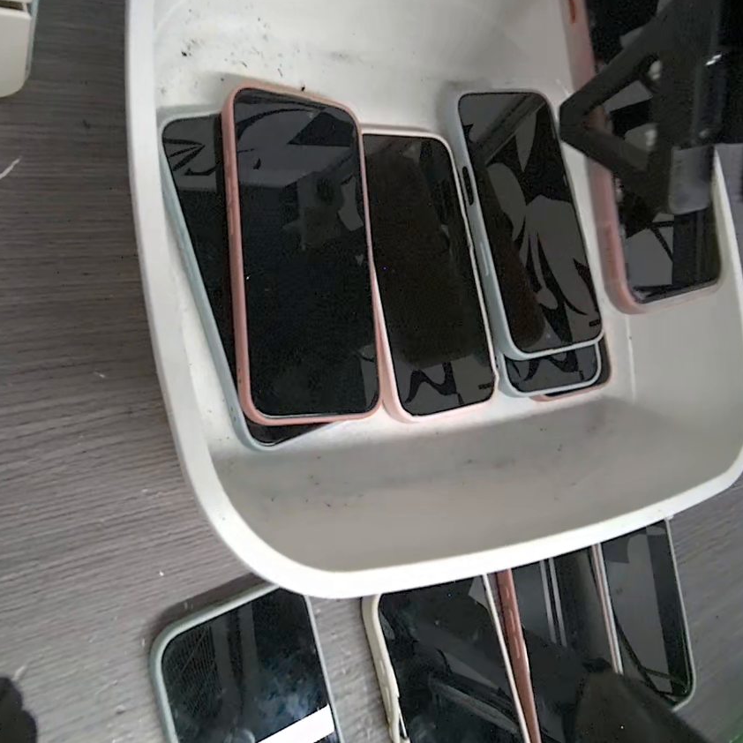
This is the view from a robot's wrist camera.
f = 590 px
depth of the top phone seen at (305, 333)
0.276 meters
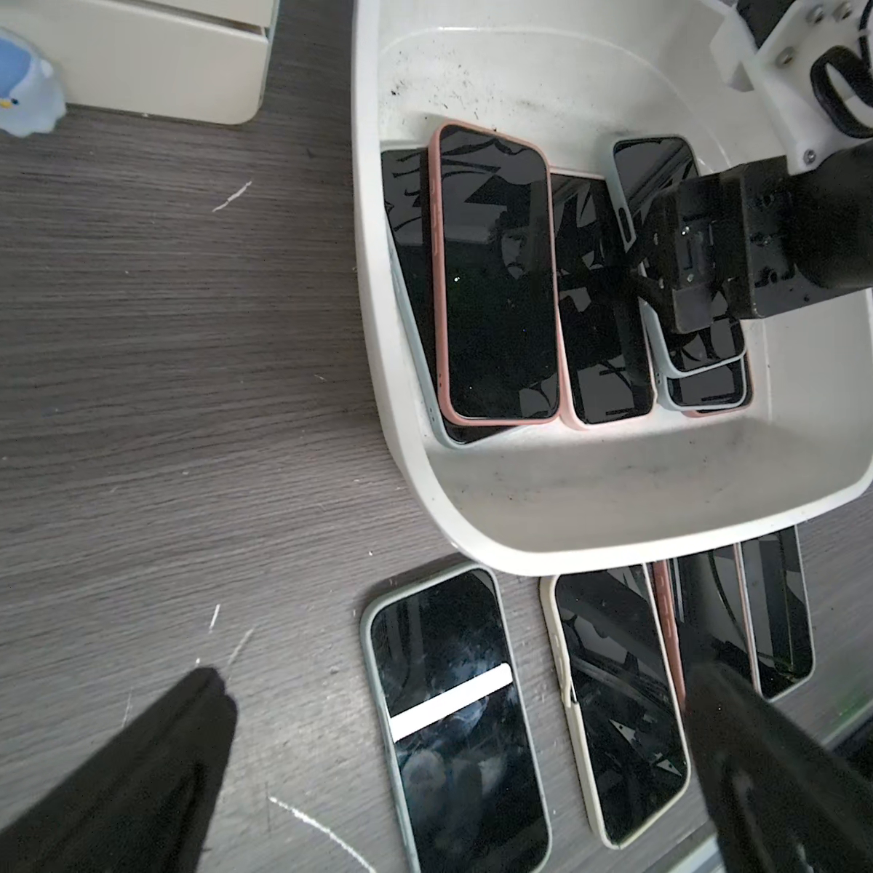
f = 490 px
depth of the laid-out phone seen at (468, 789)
0.239 meters
